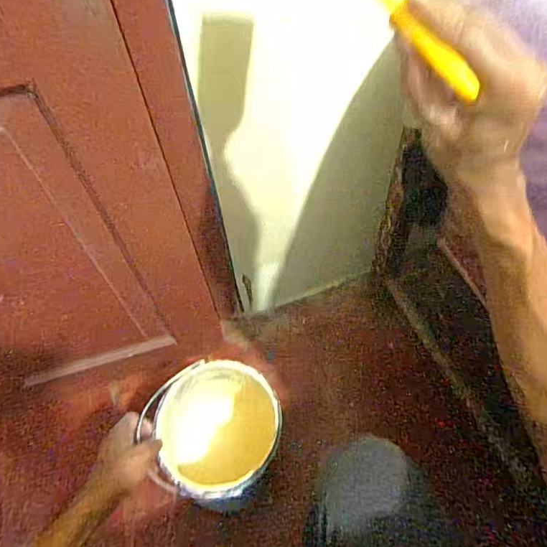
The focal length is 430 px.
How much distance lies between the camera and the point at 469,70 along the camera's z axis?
241 mm

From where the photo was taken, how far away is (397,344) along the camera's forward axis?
0.769 meters

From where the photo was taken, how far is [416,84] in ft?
0.864

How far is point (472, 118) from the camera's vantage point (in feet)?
0.842

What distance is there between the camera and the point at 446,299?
71.0cm

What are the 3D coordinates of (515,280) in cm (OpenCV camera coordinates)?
(18.5, 0.4, 32.6)

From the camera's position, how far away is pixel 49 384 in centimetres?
78.9

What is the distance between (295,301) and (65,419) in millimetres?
484

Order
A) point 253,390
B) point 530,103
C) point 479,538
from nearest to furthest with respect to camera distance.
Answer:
point 530,103 → point 479,538 → point 253,390

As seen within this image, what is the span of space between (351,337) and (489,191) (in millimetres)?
558

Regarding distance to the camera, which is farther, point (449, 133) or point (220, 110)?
point (220, 110)

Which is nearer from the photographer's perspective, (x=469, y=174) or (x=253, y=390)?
(x=469, y=174)

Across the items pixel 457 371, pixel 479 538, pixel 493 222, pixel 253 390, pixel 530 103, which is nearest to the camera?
pixel 530 103

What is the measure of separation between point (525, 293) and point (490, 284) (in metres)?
0.030

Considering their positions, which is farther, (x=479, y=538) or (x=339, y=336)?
(x=339, y=336)

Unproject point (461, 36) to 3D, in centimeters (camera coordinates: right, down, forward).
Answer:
(11.0, -13.8, 23.7)

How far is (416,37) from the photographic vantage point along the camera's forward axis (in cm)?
24.9

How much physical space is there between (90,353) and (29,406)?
0.130 m

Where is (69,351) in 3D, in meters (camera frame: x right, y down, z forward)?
(-0.372, 0.140, 0.792)

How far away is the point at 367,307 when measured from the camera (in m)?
0.818

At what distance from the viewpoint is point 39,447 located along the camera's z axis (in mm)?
781

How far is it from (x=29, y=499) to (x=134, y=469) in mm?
373
